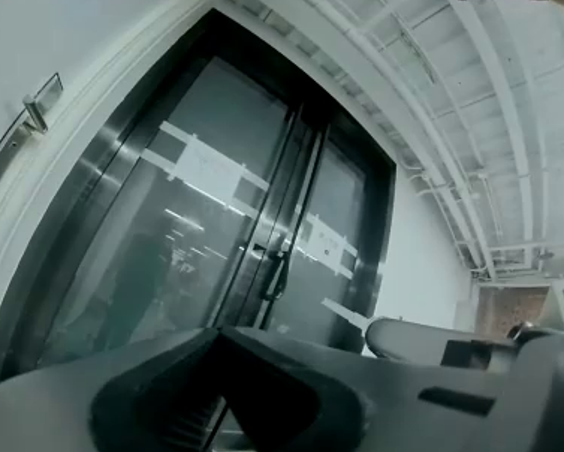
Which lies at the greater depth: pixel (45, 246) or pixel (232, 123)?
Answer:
pixel (232, 123)
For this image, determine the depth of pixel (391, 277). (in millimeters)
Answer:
1738
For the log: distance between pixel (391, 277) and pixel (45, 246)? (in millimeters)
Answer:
2086
